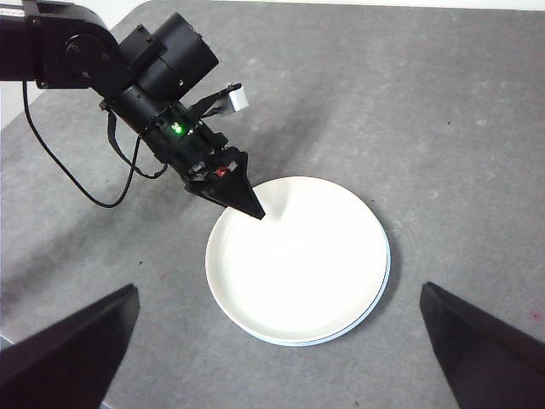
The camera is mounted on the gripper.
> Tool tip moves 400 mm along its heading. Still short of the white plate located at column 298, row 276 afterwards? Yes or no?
no
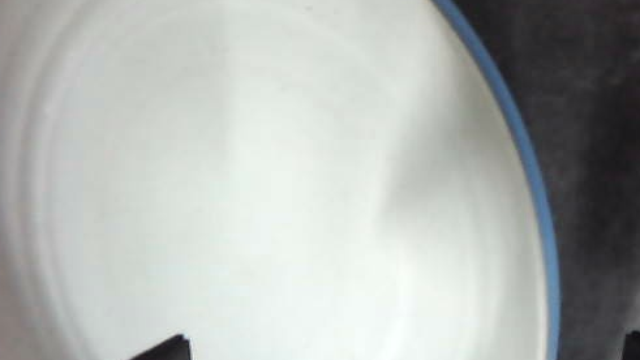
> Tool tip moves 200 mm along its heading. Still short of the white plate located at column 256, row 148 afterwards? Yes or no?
no
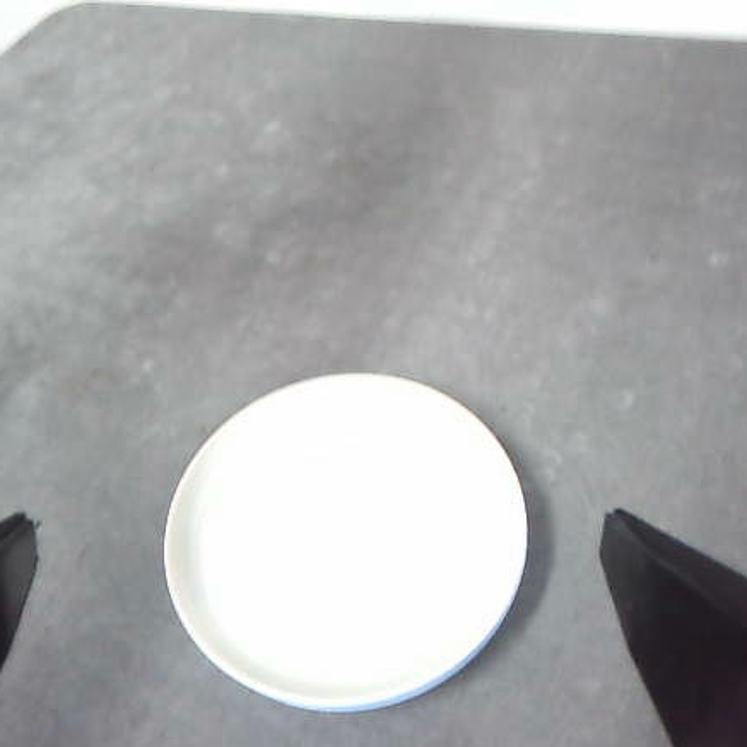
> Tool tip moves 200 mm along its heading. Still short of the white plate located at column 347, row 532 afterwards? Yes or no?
yes
